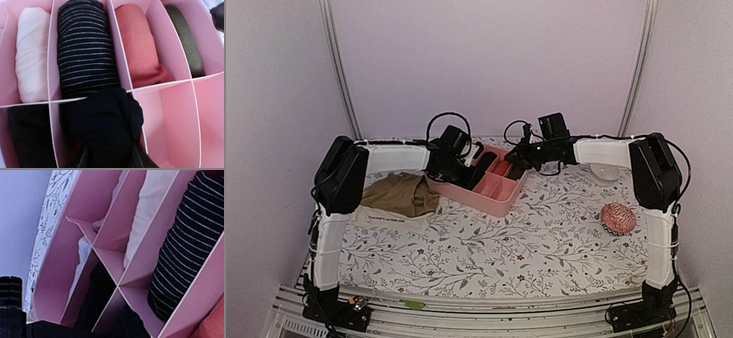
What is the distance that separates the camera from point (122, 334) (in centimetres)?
20.8

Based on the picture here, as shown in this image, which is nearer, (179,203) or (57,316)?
(179,203)

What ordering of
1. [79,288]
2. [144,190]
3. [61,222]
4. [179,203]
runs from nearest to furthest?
1. [179,203]
2. [144,190]
3. [79,288]
4. [61,222]

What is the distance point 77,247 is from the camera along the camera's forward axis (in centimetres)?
31.0

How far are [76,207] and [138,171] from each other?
87 millimetres

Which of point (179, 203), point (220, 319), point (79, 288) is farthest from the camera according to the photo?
point (79, 288)

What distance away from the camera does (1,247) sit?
687mm

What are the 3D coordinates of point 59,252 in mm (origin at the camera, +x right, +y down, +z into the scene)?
(-58, -1, 312)

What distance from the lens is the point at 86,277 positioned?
267 millimetres

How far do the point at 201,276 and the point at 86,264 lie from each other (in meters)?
0.134

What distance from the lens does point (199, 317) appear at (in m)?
0.165

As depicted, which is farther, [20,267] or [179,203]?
[20,267]

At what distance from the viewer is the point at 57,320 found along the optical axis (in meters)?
0.327

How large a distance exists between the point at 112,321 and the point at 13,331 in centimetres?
10.7

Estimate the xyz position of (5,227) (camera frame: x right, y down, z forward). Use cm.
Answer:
(-27.1, -6.5, 68.7)

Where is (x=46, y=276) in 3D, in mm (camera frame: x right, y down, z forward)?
(-75, 26, 323)

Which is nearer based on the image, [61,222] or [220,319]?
[220,319]

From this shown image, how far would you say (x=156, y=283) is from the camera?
0.201 m

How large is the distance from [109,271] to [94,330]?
0.052 meters

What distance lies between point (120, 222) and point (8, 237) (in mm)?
519

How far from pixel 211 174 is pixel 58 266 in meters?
0.205

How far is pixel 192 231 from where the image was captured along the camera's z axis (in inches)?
6.74

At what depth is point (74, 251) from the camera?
31.3 cm
